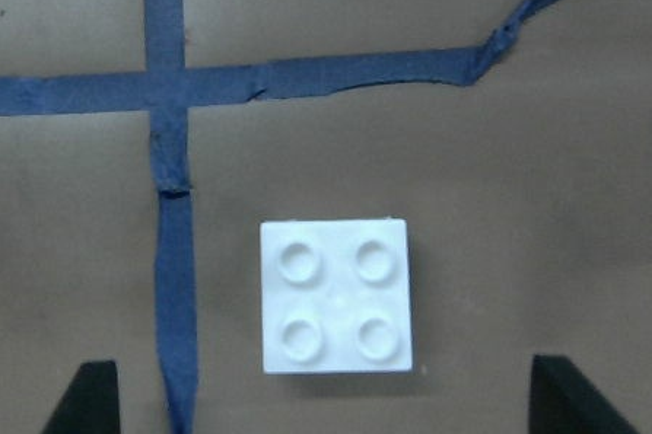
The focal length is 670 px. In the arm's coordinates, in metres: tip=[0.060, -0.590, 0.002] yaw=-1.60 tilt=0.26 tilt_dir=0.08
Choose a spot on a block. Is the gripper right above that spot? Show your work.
Block: pixel (333, 275)
Going straight down, the gripper lands at: (320, 376)
Offset right in the image ≈ 0.003 m
Offset up in the image ≈ 0.025 m
Image right, in the arm's axes = (cos(yaw), sin(yaw)) = (cos(-1.60), sin(-1.60)) = (-0.029, -1.000)
Image up, in the arm's axes = (-sin(yaw), cos(yaw)) = (1.000, -0.029)
Move = offset right × image right + offset up × image up = 0.003 × (-0.029, -1.000) + 0.025 × (1.000, -0.029) = (0.025, -0.004) m
Goal = tip + move = (0.060, -0.590) + (0.025, -0.004) = (0.085, -0.594) m
Length of the move = √(0.025² + (-0.004)²) = 0.025 m
Lined up (within 0.02 m)? 0.025 ≥ 0.02, so no
